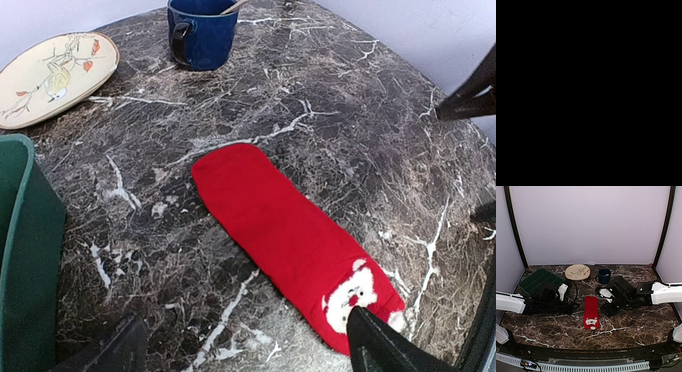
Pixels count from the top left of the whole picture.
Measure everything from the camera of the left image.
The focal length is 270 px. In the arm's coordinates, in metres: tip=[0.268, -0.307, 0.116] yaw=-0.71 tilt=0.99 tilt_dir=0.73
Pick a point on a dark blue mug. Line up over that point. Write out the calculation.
Dark blue mug: at (203, 33)
Spot straight below the gripper: (220, 331)
Error right in the image: about -0.037 m
Error up in the image: about 0.290 m
Image right, in the arm's axes = (cos(yaw), sin(yaw)) = (cos(-0.71), sin(-0.71)) = (0.758, -0.652)
Image up, in the arm's axes = (-sin(yaw), cos(yaw)) = (0.652, 0.758)
Move = error right * image right + error up * image up = -0.037 * (0.758, -0.652) + 0.290 * (0.652, 0.758) = (0.161, 0.244) m
Target = tip + move = (0.268, -0.307) + (0.161, 0.244) = (0.429, -0.063) m
Distance to move = sqrt(0.161^2 + 0.244^2) = 0.292 m
Lined up before the move (within 0.02 m)? 0.292 >= 0.02, so no
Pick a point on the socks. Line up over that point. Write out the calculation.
Socks: at (287, 225)
Spot straight below the gripper: (220, 331)
Error right in the image: about 0.055 m
Error up in the image: about 0.087 m
Image right, in the arm's axes = (cos(yaw), sin(yaw)) = (cos(-0.71), sin(-0.71)) = (0.758, -0.652)
Image up, in the arm's axes = (-sin(yaw), cos(yaw)) = (0.652, 0.758)
Move = error right * image right + error up * image up = 0.055 * (0.758, -0.652) + 0.087 * (0.652, 0.758) = (0.098, 0.030) m
Target = tip + move = (0.268, -0.307) + (0.098, 0.030) = (0.366, -0.277) m
Distance to move = sqrt(0.098^2 + 0.030^2) = 0.102 m
Lined up before the move (within 0.02 m)? 0.102 >= 0.02, so no
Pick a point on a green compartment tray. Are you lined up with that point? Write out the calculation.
Green compartment tray: at (23, 256)
Spot straight below the gripper: (220, 331)
Error right in the image: about -0.130 m
Error up in the image: about 0.025 m
Image right, in the arm's axes = (cos(yaw), sin(yaw)) = (cos(-0.71), sin(-0.71)) = (0.758, -0.652)
Image up, in the arm's axes = (-sin(yaw), cos(yaw)) = (0.652, 0.758)
Move = error right * image right + error up * image up = -0.130 * (0.758, -0.652) + 0.025 * (0.652, 0.758) = (-0.082, 0.104) m
Target = tip + move = (0.268, -0.307) + (-0.082, 0.104) = (0.186, -0.203) m
Distance to move = sqrt((-0.082)^2 + 0.104^2) = 0.132 m
Lined up (within 0.02 m)? 0.132 >= 0.02, so no
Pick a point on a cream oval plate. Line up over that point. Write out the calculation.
Cream oval plate: at (54, 74)
Spot straight below the gripper: (220, 331)
Error right in the image: about -0.239 m
Error up in the image: about 0.275 m
Image right, in the arm's axes = (cos(yaw), sin(yaw)) = (cos(-0.71), sin(-0.71)) = (0.758, -0.652)
Image up, in the arm's axes = (-sin(yaw), cos(yaw)) = (0.652, 0.758)
Move = error right * image right + error up * image up = -0.239 * (0.758, -0.652) + 0.275 * (0.652, 0.758) = (-0.002, 0.364) m
Target = tip + move = (0.268, -0.307) + (-0.002, 0.364) = (0.266, 0.057) m
Distance to move = sqrt((-0.002)^2 + 0.364^2) = 0.364 m
Lined up before the move (within 0.02 m)? 0.364 >= 0.02, so no
